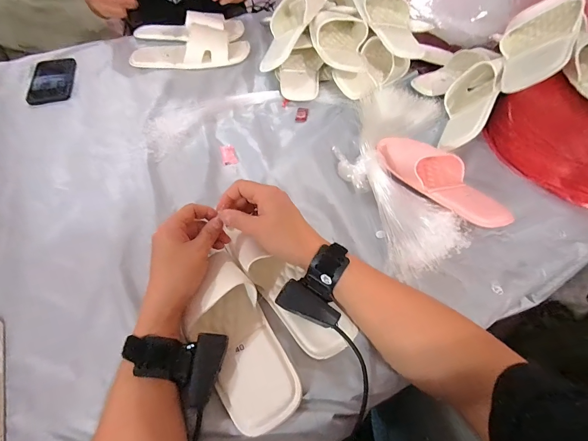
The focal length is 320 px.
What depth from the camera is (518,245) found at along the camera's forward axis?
454 mm

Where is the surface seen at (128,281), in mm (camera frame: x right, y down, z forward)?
(-215, 79, 411)

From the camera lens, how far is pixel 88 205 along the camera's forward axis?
1.611ft

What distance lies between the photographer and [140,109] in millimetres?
611

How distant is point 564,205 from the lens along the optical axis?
1.649 feet

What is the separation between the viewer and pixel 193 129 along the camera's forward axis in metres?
0.591

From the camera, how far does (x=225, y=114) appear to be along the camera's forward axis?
623mm

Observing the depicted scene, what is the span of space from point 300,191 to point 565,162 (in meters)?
0.417

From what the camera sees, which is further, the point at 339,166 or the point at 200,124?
the point at 200,124

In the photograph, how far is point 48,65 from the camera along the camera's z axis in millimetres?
712

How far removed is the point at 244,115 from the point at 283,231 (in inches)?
14.14

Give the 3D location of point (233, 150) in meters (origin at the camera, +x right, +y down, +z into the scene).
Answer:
(-0.107, -0.124, 0.557)

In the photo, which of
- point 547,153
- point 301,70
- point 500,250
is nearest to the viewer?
point 500,250

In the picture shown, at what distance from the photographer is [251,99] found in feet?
2.143

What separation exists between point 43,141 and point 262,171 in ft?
1.348

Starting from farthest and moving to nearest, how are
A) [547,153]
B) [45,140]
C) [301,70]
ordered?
1. [301,70]
2. [45,140]
3. [547,153]

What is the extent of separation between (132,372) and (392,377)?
26.8cm

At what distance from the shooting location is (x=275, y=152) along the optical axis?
1.815 ft

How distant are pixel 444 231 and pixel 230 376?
317 mm

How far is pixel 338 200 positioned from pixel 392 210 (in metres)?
0.083

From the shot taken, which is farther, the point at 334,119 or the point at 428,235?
the point at 334,119

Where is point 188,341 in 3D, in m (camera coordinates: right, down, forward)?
(-0.109, 0.124, 0.324)

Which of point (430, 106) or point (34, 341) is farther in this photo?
point (430, 106)
